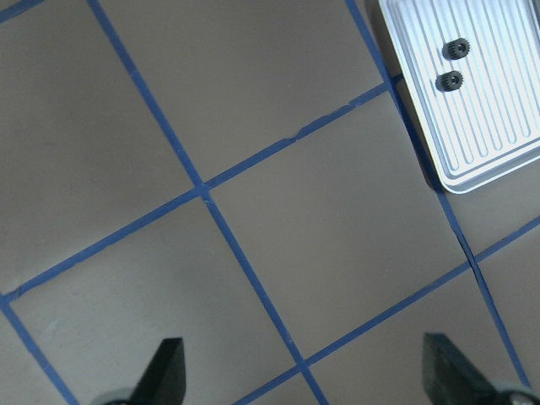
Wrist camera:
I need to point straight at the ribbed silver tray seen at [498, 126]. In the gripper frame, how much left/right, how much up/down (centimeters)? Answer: Move 25.5 centimeters right and 11.3 centimeters up.
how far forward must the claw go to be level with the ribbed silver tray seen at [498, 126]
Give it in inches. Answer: About 12.5 inches along the axis.
